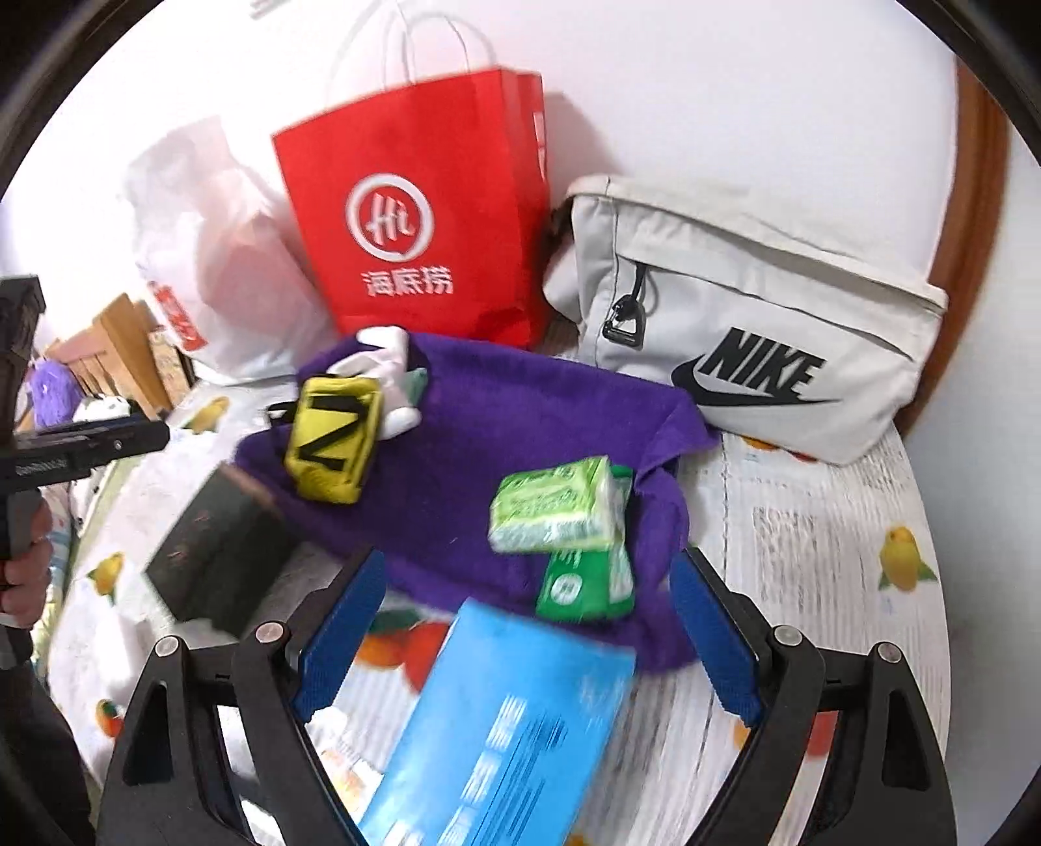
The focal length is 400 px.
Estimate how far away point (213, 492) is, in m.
0.226
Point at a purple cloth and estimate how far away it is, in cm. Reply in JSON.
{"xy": [500, 409], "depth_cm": 33.9}
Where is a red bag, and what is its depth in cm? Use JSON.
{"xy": [421, 189], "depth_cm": 26.6}
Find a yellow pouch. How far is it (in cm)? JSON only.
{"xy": [337, 412], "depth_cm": 29.8}
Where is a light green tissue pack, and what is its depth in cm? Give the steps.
Position in the image: (561, 506)
Opposite edges: (491, 507), (613, 502)
Apparent span = sqrt((613 - 491)^2 + (507 - 502)^2) = 122 px
Physical span: about 7.4 cm
Distance = focal length * physical span / apparent span = 400 * 7.4 / 122 = 24.3 cm
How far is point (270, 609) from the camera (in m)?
0.230
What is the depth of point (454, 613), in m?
0.224
